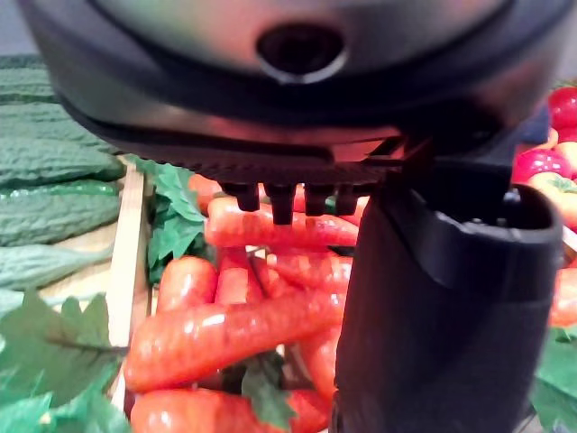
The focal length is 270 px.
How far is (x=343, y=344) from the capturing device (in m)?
0.079

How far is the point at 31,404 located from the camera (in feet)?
0.400

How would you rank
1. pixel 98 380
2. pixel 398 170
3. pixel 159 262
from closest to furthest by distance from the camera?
pixel 398 170 → pixel 98 380 → pixel 159 262

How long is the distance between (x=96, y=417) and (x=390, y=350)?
5.92 inches

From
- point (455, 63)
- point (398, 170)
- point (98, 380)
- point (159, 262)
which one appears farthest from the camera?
point (159, 262)

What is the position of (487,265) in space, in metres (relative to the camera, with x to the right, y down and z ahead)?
(0.026, 0.005, 0.038)

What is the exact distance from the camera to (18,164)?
0.224 m

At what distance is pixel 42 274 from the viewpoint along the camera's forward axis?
0.672 feet

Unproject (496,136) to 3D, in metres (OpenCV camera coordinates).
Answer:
(0.034, -0.016, 0.046)

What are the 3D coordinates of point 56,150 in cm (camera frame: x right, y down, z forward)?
(-22.0, -7.2, 24.0)

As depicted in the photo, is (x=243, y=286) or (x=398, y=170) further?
(x=243, y=286)

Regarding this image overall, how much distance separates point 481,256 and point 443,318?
0.012 meters

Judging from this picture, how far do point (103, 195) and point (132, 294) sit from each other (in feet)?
0.426

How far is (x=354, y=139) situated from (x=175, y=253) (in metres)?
0.196

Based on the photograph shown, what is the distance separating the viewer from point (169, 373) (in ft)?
0.441

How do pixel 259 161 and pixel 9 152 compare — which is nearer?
pixel 259 161

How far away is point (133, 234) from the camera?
0.209 m

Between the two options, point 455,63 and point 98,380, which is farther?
point 98,380

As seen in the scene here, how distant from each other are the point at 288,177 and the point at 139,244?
0.185 m

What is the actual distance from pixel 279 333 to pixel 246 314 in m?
0.021

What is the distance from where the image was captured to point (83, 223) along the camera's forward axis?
0.243 meters

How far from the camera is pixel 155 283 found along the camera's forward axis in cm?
20.9

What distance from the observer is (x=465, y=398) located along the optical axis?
0.047 m
